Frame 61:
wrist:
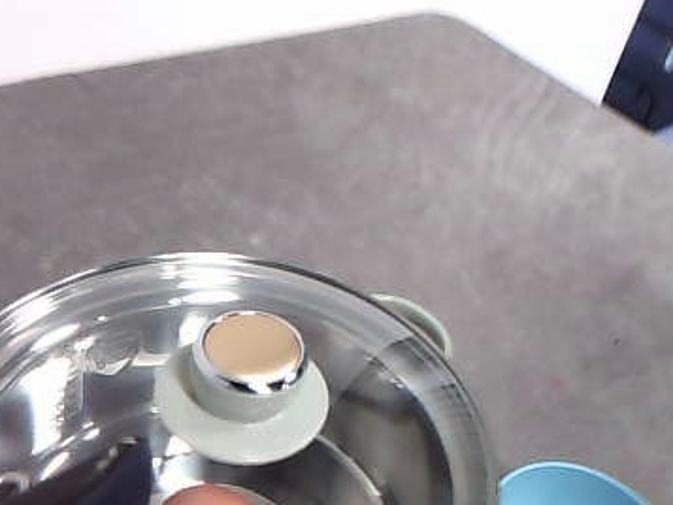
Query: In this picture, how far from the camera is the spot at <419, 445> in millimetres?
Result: 432 mm
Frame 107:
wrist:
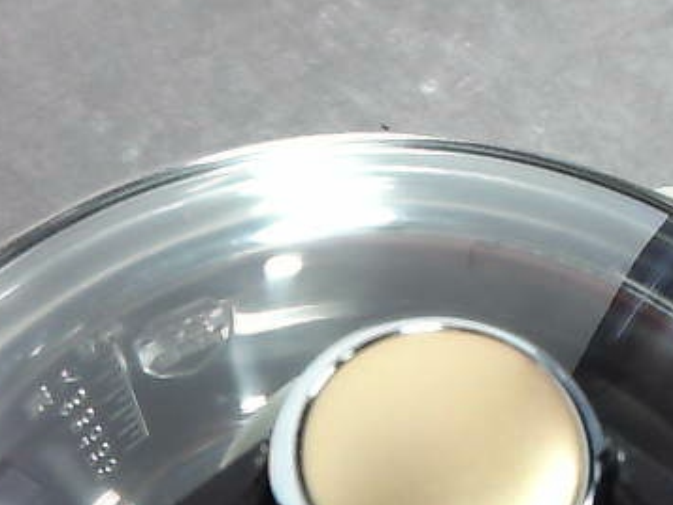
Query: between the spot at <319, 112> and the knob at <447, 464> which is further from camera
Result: the spot at <319, 112>
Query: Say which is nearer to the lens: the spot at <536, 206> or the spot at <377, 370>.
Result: the spot at <377, 370>
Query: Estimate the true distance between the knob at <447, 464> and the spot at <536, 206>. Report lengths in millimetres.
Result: 128 mm
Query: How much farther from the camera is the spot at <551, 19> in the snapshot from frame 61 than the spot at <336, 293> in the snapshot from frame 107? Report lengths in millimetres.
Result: 1190 mm
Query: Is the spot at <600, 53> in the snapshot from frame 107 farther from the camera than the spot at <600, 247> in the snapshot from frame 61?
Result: no
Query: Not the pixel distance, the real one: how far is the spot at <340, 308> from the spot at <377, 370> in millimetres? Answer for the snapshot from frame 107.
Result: 104 mm
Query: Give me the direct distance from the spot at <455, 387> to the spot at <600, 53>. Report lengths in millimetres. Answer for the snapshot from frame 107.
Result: 414 mm
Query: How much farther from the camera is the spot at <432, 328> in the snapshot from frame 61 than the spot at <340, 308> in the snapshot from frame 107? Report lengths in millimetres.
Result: 269 mm
